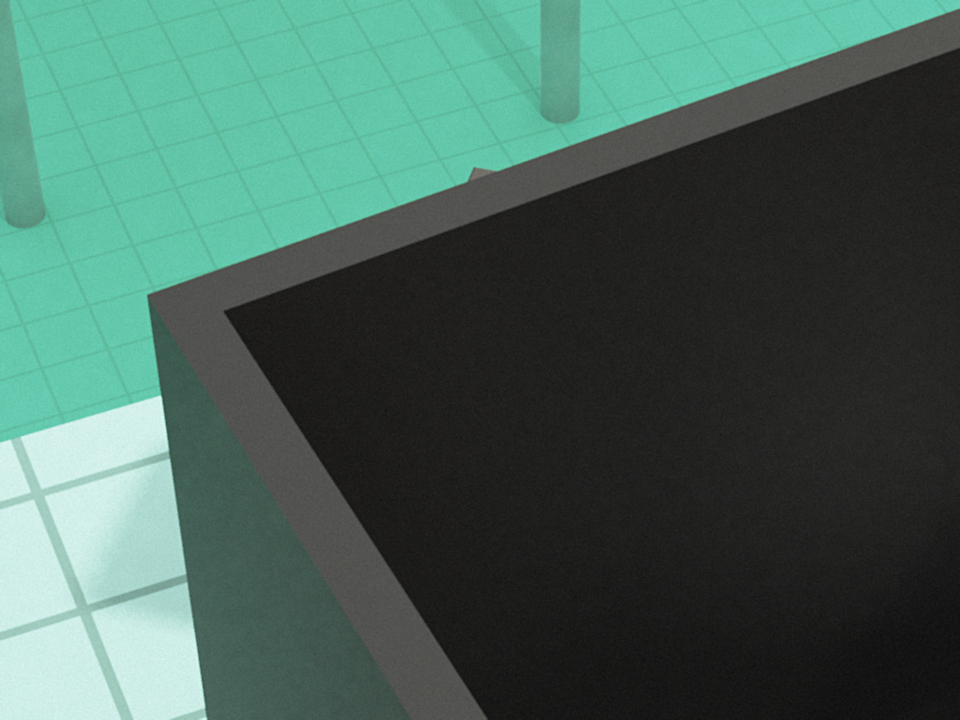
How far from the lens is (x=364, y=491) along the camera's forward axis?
55.1cm

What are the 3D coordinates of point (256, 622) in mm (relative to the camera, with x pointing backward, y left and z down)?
(-513, 41, 48)

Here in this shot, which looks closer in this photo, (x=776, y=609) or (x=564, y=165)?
(x=564, y=165)

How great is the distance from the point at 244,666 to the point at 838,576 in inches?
6.75

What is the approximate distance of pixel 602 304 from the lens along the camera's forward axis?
1.798ft

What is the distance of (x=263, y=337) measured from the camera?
0.509m

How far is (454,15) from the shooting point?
2.060 metres

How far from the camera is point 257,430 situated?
0.479m

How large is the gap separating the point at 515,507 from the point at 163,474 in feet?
0.713

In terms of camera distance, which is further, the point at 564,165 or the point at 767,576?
the point at 767,576

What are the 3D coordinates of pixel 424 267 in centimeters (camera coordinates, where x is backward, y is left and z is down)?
(-51.7, 1.0, -1.7)

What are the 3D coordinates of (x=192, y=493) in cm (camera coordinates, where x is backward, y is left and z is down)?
(-52.6, 5.4, 2.5)

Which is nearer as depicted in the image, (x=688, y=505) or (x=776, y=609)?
(x=688, y=505)

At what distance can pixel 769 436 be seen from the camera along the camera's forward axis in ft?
1.976

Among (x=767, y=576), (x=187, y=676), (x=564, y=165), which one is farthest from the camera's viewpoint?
(x=187, y=676)

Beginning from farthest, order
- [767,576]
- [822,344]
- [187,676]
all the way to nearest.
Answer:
[187,676] → [767,576] → [822,344]

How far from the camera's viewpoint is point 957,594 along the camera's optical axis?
680mm

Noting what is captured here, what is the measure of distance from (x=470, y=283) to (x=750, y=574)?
0.139m

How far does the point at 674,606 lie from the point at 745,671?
0.133 ft

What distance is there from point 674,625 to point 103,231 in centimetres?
131.2

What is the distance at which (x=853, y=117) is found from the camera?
1.795 ft

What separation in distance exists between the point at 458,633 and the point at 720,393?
0.075 m

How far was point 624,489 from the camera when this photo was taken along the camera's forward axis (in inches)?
23.23
